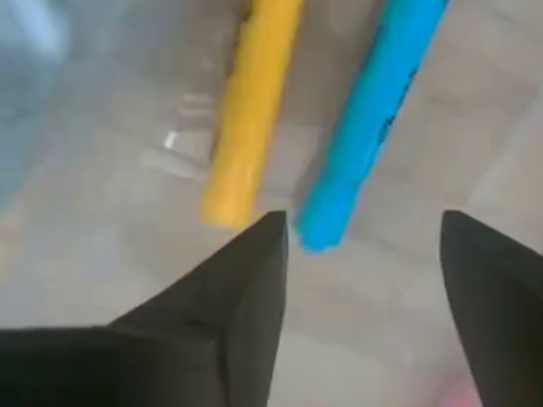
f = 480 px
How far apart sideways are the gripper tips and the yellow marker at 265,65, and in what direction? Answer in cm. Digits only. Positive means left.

+2.8

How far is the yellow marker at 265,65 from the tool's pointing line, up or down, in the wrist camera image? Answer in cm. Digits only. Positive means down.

-3.0

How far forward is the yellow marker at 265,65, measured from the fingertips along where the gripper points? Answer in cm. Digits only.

4.5

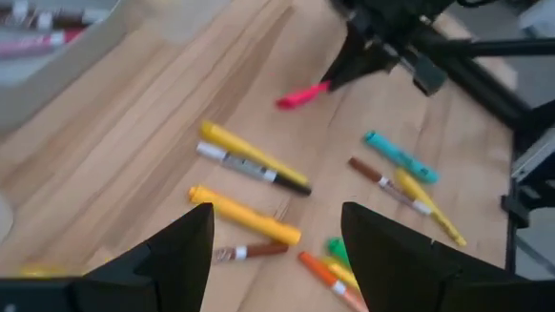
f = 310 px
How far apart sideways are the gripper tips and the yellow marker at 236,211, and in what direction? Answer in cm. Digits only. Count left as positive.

+2.7

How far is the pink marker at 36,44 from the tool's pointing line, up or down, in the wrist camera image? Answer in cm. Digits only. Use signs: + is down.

-6.4

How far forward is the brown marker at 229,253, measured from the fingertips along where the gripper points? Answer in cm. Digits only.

15.2

